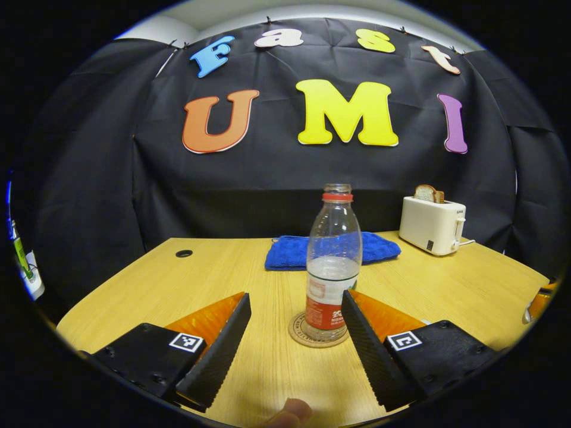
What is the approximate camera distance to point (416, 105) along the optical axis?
0.474m

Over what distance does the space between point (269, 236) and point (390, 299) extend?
452 millimetres

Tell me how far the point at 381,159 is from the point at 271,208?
1.319 feet

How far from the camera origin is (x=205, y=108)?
56.8 centimetres

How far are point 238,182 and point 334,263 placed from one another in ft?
1.621

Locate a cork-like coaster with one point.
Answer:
[300, 336]

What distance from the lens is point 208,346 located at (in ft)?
0.225

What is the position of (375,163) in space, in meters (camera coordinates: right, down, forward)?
(0.281, -0.186, 0.537)

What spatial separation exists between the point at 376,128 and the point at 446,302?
1.920 feet

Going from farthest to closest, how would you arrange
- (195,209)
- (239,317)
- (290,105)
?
1. (195,209)
2. (290,105)
3. (239,317)

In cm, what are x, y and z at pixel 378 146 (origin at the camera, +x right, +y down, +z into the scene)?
(29.7, -25.2, 52.7)

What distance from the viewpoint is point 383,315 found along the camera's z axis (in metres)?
0.093

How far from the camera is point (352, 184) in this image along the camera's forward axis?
0.553 m

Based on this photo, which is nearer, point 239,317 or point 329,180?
point 239,317

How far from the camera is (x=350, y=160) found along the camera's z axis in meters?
0.545

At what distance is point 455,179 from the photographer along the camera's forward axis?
507 millimetres

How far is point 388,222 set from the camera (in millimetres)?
590

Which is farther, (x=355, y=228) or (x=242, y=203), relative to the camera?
(x=242, y=203)
